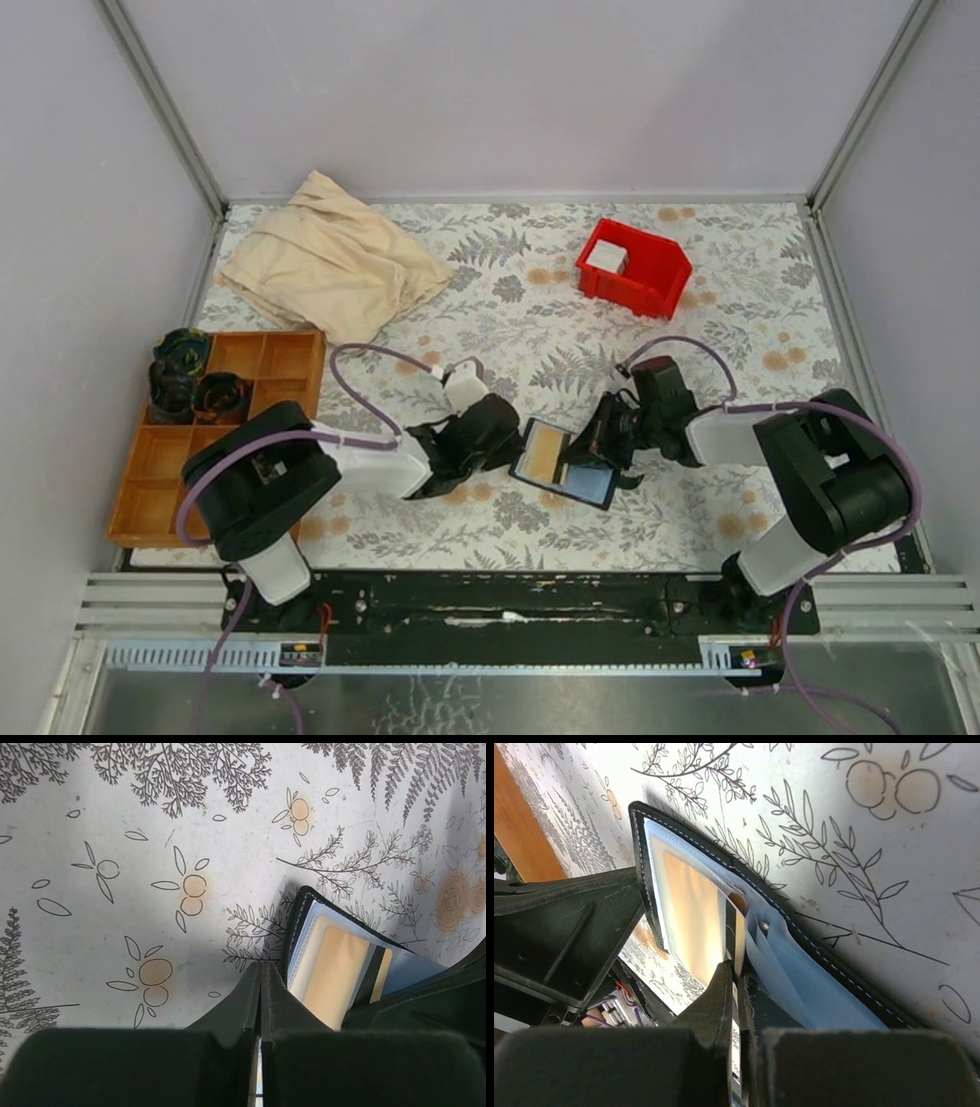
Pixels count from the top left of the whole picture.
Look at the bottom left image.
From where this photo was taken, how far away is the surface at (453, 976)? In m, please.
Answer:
0.165 m
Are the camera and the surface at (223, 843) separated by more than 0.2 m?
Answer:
No
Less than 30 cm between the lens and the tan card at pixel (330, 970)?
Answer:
Yes
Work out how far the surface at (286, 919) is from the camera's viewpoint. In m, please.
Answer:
0.155 m
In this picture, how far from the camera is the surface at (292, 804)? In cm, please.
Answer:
14.5 cm
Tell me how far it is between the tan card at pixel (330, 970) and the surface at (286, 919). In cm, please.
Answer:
3.8 cm
